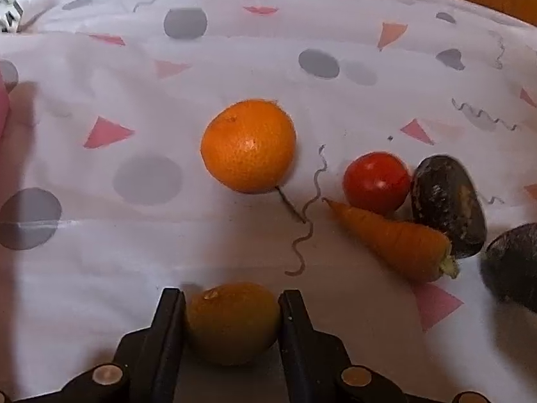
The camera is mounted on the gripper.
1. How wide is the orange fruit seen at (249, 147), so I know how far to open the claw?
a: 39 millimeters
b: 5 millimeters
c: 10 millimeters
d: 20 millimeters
a: 39 millimeters
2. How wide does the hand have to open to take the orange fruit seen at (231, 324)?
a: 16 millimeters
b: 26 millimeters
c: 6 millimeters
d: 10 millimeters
b: 26 millimeters
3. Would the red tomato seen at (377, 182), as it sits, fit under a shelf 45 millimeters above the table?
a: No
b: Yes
b: Yes
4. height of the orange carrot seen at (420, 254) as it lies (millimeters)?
18 millimeters
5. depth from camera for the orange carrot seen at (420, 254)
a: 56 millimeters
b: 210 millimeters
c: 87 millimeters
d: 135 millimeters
d: 135 millimeters
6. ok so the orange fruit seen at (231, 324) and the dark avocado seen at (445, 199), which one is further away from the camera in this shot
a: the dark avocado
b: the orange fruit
a: the dark avocado
